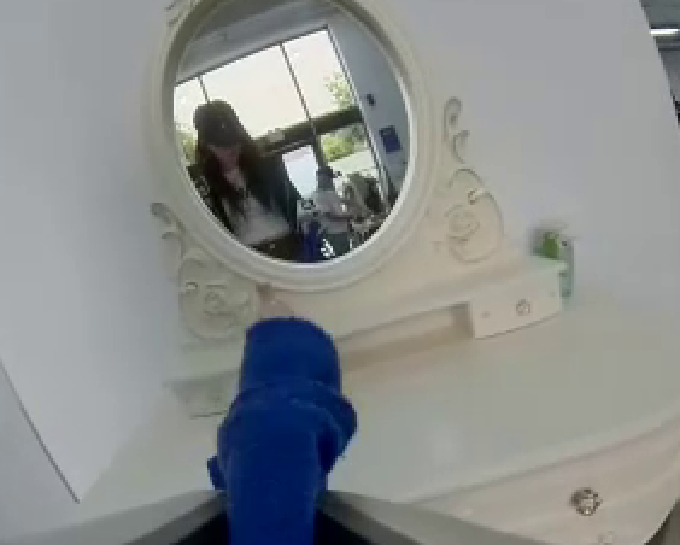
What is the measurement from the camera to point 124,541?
0.057 m

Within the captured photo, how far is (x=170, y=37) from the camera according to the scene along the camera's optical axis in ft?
1.946

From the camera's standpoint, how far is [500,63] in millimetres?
655

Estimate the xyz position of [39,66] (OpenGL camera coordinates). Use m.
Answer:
(-0.669, 0.508, -0.622)

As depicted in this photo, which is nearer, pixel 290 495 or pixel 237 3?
pixel 290 495

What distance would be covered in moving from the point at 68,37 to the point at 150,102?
1.029 ft

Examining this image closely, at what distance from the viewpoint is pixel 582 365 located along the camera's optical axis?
46.0cm

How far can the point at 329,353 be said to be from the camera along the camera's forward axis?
4.22 inches

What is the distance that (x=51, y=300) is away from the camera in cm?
72.7

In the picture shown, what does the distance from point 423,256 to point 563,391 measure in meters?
0.360

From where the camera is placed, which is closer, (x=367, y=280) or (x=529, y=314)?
(x=529, y=314)

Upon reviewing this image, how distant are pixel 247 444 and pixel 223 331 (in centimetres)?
66.1

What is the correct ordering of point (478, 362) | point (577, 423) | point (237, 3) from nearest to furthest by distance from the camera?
1. point (577, 423)
2. point (478, 362)
3. point (237, 3)

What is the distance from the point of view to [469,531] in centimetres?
7.2

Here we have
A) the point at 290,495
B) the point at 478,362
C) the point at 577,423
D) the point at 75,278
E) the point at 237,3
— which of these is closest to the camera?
the point at 290,495

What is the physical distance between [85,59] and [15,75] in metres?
0.219

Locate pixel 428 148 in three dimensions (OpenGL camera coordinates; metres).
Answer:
(0.164, 0.228, -0.665)

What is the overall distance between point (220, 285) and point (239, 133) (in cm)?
30.4

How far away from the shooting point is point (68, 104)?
64.5cm

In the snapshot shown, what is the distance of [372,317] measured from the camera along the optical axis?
63.8 centimetres

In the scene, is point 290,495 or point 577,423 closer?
point 290,495

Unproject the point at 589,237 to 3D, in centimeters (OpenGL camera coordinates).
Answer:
(52.5, 8.1, -71.6)
